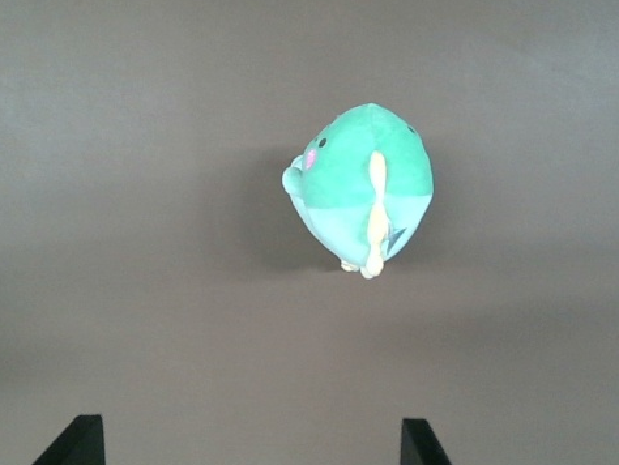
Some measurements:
Prompt: Give me the range from the camera to the table at <250, 448>.
Response: 22.6 inches

Prompt: camera to the surface at <235, 460> distance pls
Response: 22.7 inches

Prompt: what is distance of the surface at <234, 285> to the camera
Response: 21.7 inches

Prompt: closer to camera: the surface at <430, 443> or the surface at <571, 51>?
Response: the surface at <430, 443>

Prompt: Assess if the surface at <346, 200> is at a larger distance from the camera than the surface at <24, 355>. (yes/no)
Response: no

